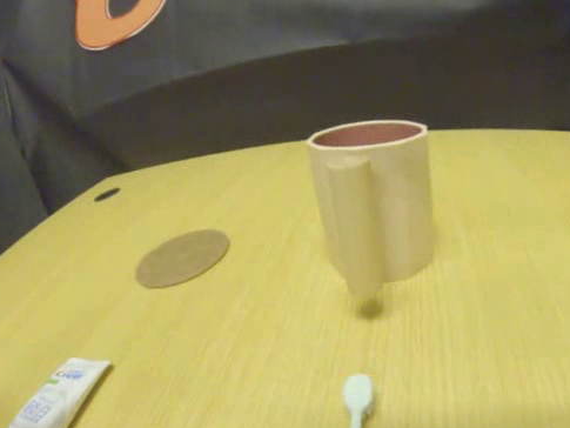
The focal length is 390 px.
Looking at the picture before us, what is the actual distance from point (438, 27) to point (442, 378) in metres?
0.566

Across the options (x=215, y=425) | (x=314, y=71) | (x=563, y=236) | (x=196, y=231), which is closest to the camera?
(x=215, y=425)

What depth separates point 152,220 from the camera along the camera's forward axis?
0.487 m

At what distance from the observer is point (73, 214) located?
2.183ft

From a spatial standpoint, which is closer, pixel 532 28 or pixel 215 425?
pixel 215 425

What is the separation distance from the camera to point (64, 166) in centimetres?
82.1

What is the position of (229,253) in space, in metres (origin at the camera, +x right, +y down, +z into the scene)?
(-0.051, 0.039, 0.341)

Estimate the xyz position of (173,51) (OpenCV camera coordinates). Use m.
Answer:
(-0.224, -0.356, 0.631)

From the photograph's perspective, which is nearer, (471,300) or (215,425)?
(215,425)

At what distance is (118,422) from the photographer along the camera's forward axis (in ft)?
0.592

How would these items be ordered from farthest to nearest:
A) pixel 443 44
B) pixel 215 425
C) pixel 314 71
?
pixel 314 71 > pixel 443 44 > pixel 215 425

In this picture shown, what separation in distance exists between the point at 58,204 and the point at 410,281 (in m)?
0.917

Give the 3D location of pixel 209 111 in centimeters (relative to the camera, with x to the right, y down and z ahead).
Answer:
(-14.6, -22.1, 67.6)

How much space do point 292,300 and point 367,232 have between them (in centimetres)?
8.3

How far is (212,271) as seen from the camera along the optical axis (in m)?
0.319

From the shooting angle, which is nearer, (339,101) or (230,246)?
(230,246)

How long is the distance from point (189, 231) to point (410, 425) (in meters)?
0.336

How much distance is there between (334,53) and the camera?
56.4 cm

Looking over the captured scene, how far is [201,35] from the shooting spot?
60.5 centimetres

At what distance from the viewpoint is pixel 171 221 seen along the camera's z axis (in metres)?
0.463

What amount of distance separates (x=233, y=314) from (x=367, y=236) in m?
0.115

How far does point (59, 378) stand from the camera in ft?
0.714

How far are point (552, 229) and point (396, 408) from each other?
0.751ft
